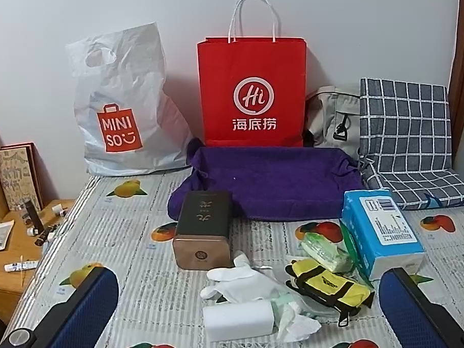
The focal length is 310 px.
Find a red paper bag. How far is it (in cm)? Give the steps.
Pixel: (253, 78)
Edge pixels: (198, 67), (305, 68)
Span in pixels = sqrt((305 - 198)^2 + (68 - 67)^2) = 107 px
Real span: about 22.5 cm
Distance from the camera = focal length * real span / span in pixels = 310 * 22.5 / 107 = 65.2 cm
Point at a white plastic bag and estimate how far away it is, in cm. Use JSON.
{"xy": [134, 131], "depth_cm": 58.9}
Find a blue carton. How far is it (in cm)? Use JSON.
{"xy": [385, 241], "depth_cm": 41.9}
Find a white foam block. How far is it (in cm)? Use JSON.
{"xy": [227, 321], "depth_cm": 33.8}
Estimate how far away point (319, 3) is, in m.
0.653
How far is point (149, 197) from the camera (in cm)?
60.4
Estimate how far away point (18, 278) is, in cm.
59.4
